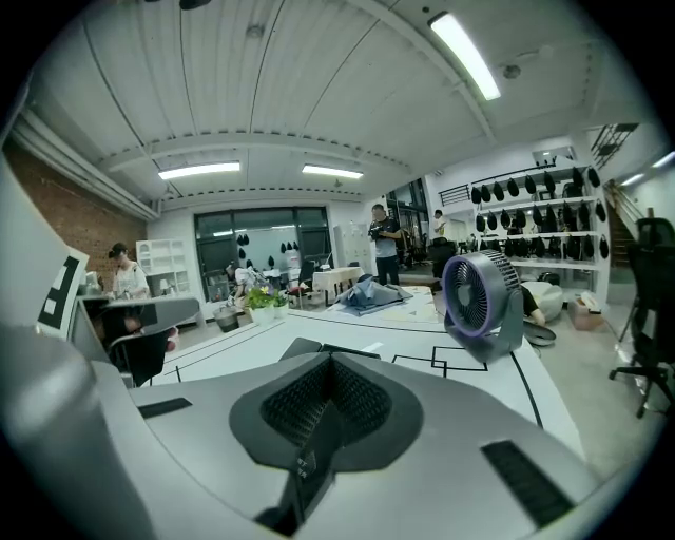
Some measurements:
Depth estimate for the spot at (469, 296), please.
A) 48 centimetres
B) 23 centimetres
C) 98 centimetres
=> B
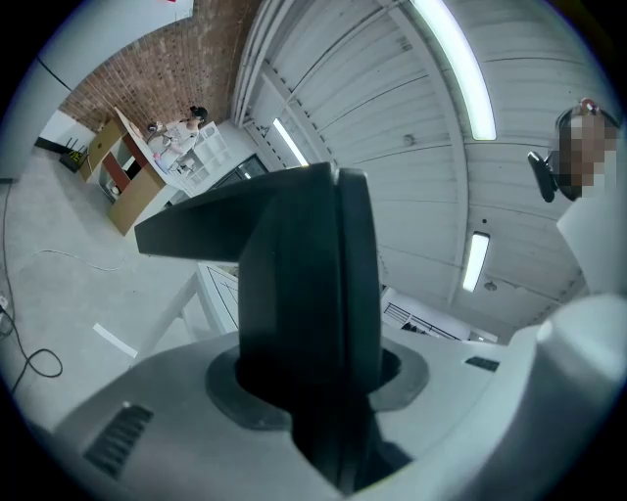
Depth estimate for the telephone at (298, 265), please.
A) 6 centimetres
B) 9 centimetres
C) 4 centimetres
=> A
